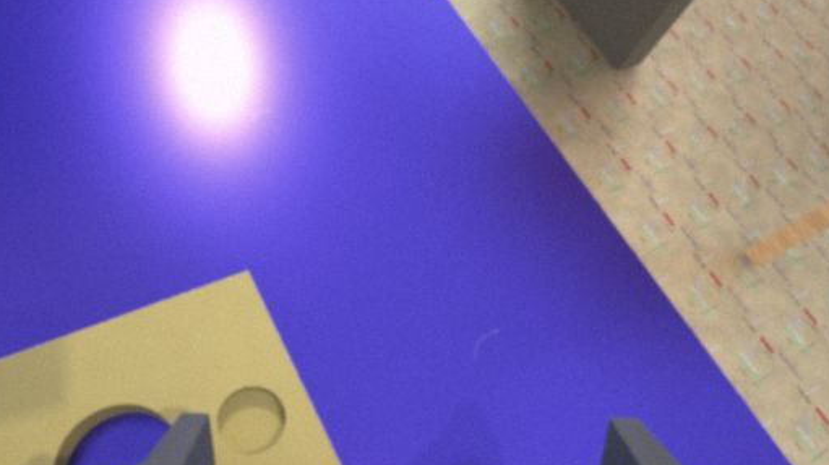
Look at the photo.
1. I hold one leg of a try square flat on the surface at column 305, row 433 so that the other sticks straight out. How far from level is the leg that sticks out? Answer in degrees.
90
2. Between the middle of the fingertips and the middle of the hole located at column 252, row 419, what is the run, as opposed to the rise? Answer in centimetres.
3.8
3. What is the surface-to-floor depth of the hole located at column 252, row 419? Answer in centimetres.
0.4
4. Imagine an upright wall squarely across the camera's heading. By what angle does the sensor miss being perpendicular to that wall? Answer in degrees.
35
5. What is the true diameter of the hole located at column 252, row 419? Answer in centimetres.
1.8
